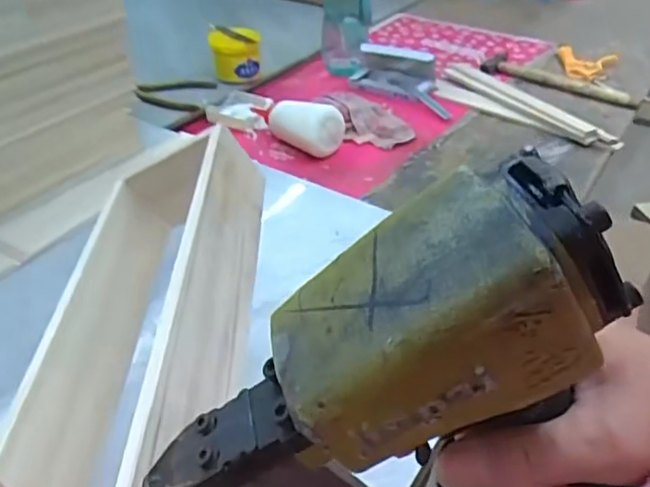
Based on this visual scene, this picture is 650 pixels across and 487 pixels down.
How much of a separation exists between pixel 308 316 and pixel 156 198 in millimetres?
295

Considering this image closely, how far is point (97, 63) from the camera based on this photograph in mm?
643

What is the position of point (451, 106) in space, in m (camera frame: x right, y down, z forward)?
(0.193, -0.209, 0.887)

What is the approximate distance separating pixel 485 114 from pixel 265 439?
0.770m

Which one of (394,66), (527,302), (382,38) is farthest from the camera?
(382,38)

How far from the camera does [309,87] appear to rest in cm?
94.8

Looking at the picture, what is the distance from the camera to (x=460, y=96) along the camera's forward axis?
36.04 inches

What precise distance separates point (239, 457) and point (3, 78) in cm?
56.2

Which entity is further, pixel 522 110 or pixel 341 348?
pixel 522 110

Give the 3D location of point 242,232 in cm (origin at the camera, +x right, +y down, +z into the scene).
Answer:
(-5.3, -0.7, 37.6)

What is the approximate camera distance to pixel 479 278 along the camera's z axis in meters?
0.155

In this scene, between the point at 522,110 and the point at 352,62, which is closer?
the point at 522,110

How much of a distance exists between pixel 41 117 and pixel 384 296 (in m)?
0.605

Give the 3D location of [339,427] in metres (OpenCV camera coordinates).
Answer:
(0.004, 0.053, 0.168)

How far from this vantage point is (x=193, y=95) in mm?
885

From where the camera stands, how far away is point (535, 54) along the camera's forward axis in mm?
1083

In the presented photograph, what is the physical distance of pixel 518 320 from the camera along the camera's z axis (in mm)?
156

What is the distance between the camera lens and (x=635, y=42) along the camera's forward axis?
1090 mm

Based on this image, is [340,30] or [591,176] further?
[340,30]

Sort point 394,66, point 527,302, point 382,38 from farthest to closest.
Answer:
point 382,38
point 394,66
point 527,302

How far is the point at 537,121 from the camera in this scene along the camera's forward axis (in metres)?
0.837

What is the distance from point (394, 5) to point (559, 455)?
123.9 cm

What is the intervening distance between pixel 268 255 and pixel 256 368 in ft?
0.434
